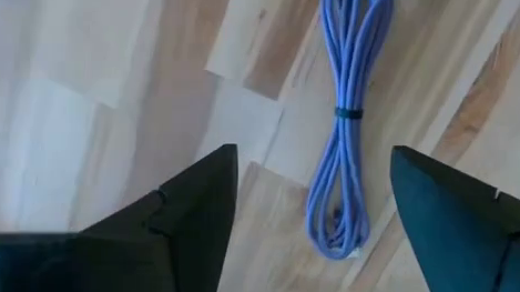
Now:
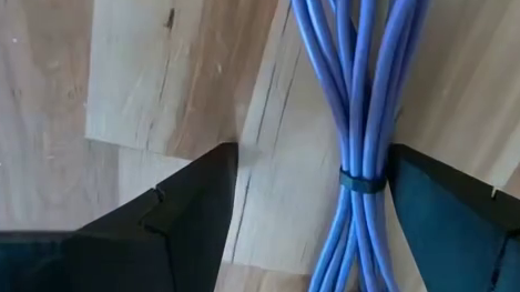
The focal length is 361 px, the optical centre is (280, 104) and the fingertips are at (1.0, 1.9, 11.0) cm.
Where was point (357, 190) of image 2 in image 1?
[342, 116]
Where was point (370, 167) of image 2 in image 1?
[350, 102]
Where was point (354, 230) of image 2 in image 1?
[336, 146]
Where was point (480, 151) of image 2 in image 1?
[417, 121]
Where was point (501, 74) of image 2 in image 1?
[430, 74]
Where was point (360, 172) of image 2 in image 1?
[344, 105]
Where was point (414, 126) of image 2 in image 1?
[378, 97]
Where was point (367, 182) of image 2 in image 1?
[348, 112]
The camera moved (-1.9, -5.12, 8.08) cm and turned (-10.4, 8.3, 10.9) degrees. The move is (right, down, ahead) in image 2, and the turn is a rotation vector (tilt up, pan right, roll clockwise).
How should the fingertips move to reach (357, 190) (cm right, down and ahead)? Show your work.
In image 1: (342, 116)
Lens distortion: small
With the camera's turn undone = (342, 116) rotated by (10.4, -8.3, -10.9) degrees = (285, 44)
Disparity in y = 44 - 190 = -146 px
Pixels from centre = 44 - 104 = -60 px
Depth = (focal length * move down - pixels from centre * move ahead) / disparity = (361 * (-5.12) - (-60) * 8.08) / (-146) = (-1848.32 - (-484.8)) / (-146) = -1363.52 / (-146) = 9.3 cm
Right of the camera = (x - centre x) * depth / focal length = (357 - 280) * 9.3 / 361 = 2.0 cm
Down from the camera = (y - centre y) * depth / focal length = (190 - 104) * 9.3 / 361 = 2.2 cm
Offset = (right, down, depth) - fingertips = (2.0, 2.2, 9.3) - (1.0, 1.9, 11.0) = (1.0, 0.3, -1.7) cm
Between the fingers? yes
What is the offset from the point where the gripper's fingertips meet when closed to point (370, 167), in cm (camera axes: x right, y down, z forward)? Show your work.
In image 1: (350, 102)
Lens distortion: small
With the camera's turn undone = (350, 102) rotated by (10.4, -8.3, -10.9) degrees = (290, 28)
Disparity in y = 28 - 167 = -139 px
Pixels from centre = 28 - 104 = -76 px
Depth = (focal length * move down - pixels from centre * move ahead) / disparity = (361 * (-5.12) - (-76) * 8.08) / (-139) = (-1848.32 - (-614.08)) / (-139) = -1234.24 / (-139) = 8.9 cm
Right of the camera = (x - centre x) * depth / focal length = (370 - 280) * 8.9 / 361 = 2.2 cm
Down from the camera = (y - centre y) * depth / focal length = (167 - 104) * 8.9 / 361 = 1.6 cm
Offset = (right, down, depth) - fingertips = (2.2, 1.6, 8.9) - (1.0, 1.9, 11.0) = (1.2, -0.3, -2.1) cm
Between the fingers? maybe
